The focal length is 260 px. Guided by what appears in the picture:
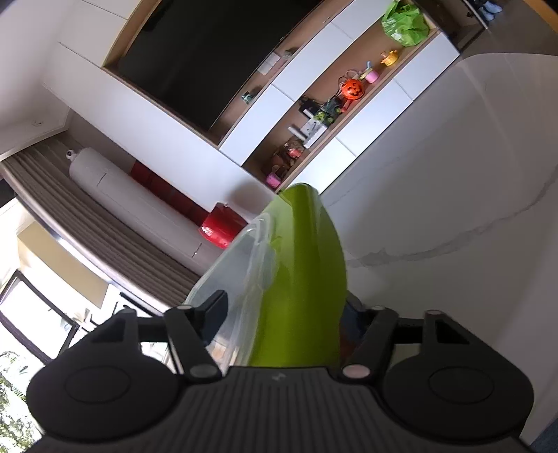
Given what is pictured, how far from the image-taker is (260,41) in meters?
1.369

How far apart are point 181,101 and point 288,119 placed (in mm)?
808

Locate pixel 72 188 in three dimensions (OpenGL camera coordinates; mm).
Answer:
(-1667, 386, -1554)

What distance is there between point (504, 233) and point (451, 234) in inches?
2.28

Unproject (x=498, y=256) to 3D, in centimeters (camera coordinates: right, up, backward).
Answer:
(16.3, -1.5, -14.6)

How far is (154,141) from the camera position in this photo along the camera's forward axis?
1.628 m

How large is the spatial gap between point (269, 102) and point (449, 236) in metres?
1.578

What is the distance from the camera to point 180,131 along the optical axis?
1597mm

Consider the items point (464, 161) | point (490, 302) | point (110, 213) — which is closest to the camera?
point (490, 302)

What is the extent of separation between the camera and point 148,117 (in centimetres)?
153.4

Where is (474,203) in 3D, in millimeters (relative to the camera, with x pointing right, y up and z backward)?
(181, 32, -195)

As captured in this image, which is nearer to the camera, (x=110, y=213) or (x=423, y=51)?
(x=423, y=51)

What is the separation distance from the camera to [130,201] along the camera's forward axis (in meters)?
1.723

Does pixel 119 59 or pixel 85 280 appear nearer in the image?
pixel 119 59

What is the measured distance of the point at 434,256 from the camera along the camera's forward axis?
21.1 cm

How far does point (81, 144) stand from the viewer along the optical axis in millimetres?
1772

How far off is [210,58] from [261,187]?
1014mm

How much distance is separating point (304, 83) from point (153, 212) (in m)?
1.405

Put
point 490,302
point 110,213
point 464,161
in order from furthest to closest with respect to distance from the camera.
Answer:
point 110,213
point 464,161
point 490,302

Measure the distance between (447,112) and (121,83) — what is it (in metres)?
1.997

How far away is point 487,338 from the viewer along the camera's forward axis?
4.72 inches

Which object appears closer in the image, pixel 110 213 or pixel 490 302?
pixel 490 302

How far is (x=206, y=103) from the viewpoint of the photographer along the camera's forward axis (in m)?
1.618
